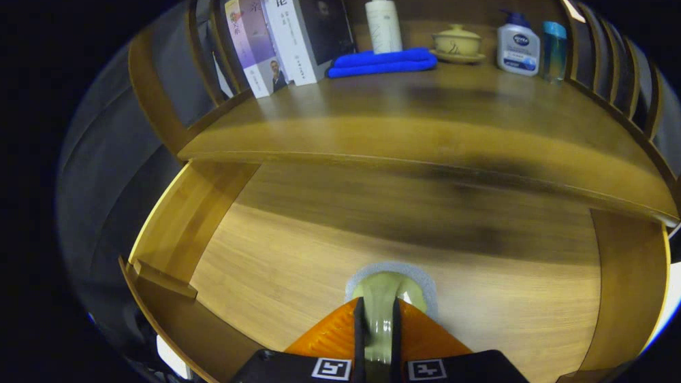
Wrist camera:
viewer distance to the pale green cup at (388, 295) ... 12 centimetres
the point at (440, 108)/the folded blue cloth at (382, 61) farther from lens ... the folded blue cloth at (382, 61)
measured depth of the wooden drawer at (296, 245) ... 22 centimetres
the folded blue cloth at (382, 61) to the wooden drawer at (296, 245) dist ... 26 centimetres
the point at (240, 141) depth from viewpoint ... 19 centimetres
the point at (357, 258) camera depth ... 19 centimetres
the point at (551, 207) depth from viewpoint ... 16 centimetres
